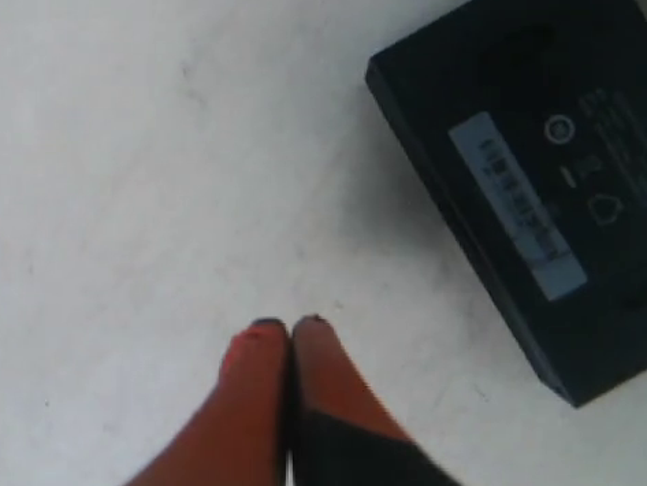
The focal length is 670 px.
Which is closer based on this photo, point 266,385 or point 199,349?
point 266,385

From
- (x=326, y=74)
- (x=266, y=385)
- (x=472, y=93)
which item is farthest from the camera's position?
(x=326, y=74)

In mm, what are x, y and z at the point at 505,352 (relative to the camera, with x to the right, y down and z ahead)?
(42, 25, 163)

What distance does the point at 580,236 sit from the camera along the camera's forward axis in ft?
0.459

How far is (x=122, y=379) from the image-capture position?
0.540ft

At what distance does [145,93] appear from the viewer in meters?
0.163

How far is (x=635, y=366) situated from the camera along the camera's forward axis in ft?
0.464

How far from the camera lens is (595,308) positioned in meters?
0.141

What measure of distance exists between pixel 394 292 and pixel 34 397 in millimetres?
91

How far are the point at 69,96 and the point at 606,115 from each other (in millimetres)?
123

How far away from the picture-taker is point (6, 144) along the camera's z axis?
163 mm

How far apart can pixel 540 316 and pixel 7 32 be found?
142 millimetres

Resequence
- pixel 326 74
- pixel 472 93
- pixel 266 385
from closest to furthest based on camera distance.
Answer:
pixel 266 385 < pixel 472 93 < pixel 326 74

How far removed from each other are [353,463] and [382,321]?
8.8 cm

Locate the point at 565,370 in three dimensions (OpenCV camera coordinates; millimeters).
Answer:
(48, 25, 142)

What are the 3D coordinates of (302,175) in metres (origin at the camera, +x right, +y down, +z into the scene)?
(-0.005, -0.016, 0.163)

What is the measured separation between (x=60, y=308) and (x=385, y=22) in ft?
0.347

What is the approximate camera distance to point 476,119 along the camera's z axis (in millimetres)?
140

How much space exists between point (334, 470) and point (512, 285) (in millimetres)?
78

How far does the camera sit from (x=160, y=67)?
162 millimetres

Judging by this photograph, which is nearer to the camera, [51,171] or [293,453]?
[293,453]

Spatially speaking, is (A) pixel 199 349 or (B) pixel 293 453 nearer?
(B) pixel 293 453

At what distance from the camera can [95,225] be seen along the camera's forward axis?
16.4 centimetres
